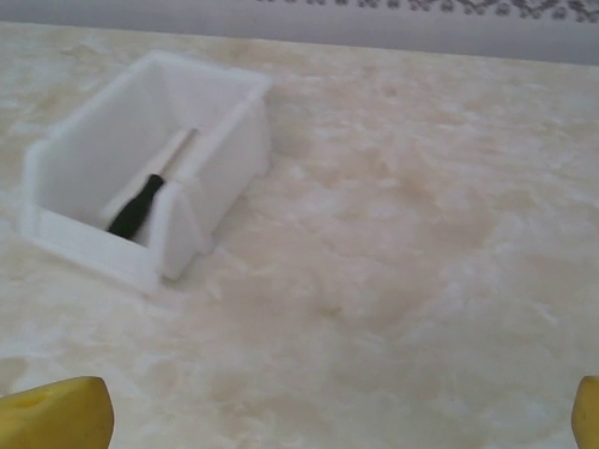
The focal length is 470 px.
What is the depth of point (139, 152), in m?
0.409
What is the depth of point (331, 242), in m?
0.362
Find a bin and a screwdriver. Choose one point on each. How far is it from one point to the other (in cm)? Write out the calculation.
Bin: pixel (215, 188), depth: about 34.3 cm
Screwdriver: pixel (143, 201), depth: about 37.3 cm
Gap in the image plane: about 6.6 cm
Depth gap = 37.3 - 34.3 = 3.0 cm
Total distance = sqrt(gap in the image plane^2 + depth gap^2) = sqrt(6.6^2 + 3.0^2) = 7.2 cm
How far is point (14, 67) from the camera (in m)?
0.531
